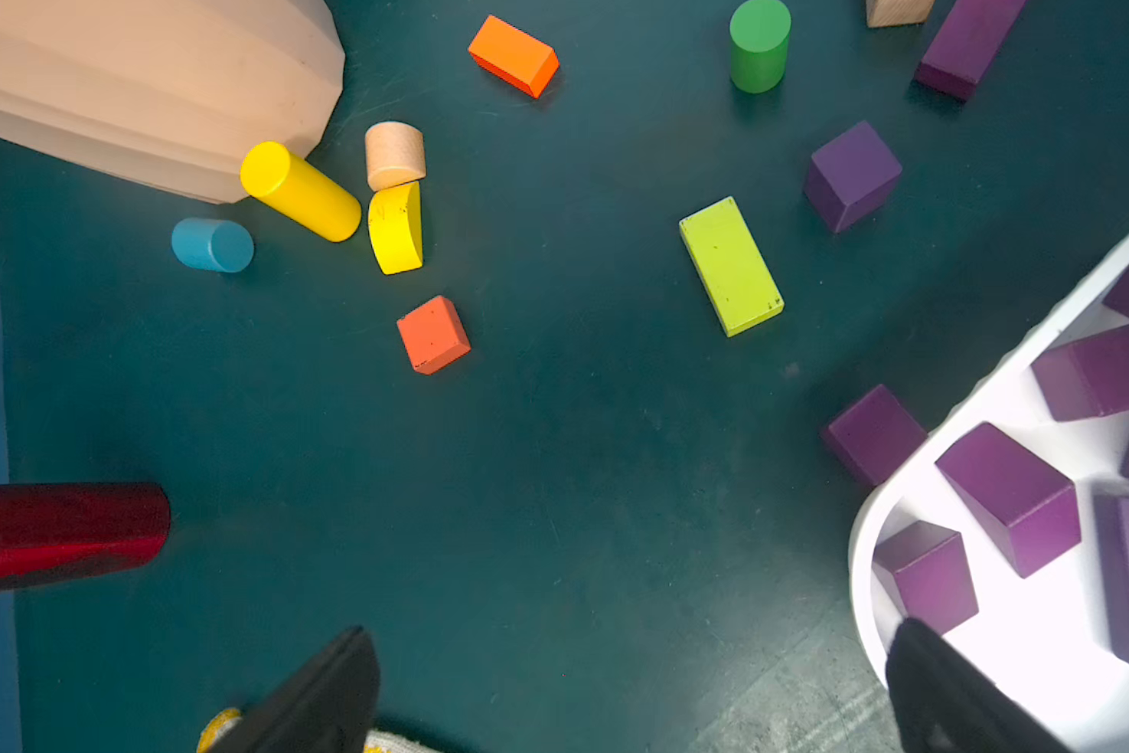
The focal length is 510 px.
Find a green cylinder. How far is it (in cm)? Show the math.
Pixel: (758, 21)
Edge pixels: (732, 44), (788, 44)
Span in the image = 788 - 732 = 56 px
True span ~ 2.7 cm
Depth = focal length * true span / span in the image = 510 * 2.7 / 56 = 24.6 cm
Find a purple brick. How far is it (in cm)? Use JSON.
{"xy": [1019, 497], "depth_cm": 20.4}
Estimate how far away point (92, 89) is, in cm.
22.6
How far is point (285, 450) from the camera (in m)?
0.298
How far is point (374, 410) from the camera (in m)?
0.292
